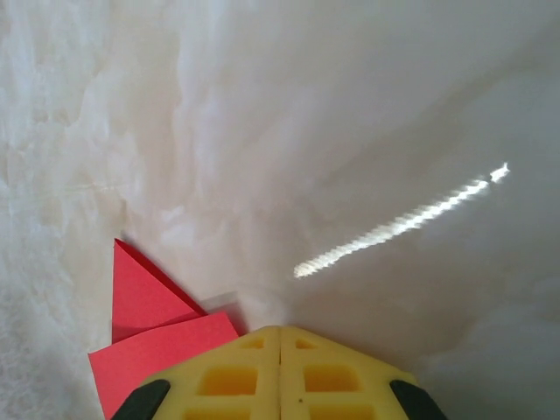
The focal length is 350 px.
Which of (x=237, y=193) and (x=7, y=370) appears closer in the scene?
(x=237, y=193)

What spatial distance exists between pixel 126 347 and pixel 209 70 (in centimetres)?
11.3

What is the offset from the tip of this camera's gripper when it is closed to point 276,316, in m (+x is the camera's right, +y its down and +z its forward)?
(-0.002, -0.007, 0.000)

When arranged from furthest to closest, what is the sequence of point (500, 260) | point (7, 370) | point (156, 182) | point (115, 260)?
point (7, 370)
point (115, 260)
point (156, 182)
point (500, 260)

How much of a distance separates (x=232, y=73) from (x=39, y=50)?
117 millimetres

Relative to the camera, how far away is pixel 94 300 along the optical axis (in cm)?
16.8

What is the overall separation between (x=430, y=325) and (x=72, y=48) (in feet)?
0.502

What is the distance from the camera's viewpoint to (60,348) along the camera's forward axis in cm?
22.1

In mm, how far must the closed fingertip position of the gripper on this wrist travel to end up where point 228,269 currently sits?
26

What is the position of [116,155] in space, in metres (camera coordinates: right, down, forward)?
(-0.060, -0.022, 0.126)

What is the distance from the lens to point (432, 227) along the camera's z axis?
2.52 inches

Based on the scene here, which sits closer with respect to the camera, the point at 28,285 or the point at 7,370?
the point at 28,285

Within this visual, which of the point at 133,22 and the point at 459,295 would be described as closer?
the point at 459,295

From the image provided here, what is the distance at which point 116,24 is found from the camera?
110 millimetres

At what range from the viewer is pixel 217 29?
0.085 meters

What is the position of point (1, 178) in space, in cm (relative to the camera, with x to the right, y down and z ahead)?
(-18.2, -2.3, 22.1)

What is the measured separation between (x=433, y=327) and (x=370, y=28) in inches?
2.31

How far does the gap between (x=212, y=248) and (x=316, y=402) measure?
5.7 cm

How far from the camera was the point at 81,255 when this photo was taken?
0.544ft

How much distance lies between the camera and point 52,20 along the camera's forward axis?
0.136 metres

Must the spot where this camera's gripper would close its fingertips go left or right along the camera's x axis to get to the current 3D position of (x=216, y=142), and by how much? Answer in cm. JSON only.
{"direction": "left", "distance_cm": 1.8}

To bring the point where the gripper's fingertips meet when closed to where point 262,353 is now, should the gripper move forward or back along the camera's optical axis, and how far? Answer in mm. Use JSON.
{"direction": "back", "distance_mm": 19}

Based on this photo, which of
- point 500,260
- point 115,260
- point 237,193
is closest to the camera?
point 500,260

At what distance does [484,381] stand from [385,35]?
67mm

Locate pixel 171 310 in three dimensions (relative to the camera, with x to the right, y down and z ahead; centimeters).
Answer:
(-3.7, 3.3, 11.8)

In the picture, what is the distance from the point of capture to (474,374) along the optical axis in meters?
0.065

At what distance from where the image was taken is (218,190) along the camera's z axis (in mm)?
97
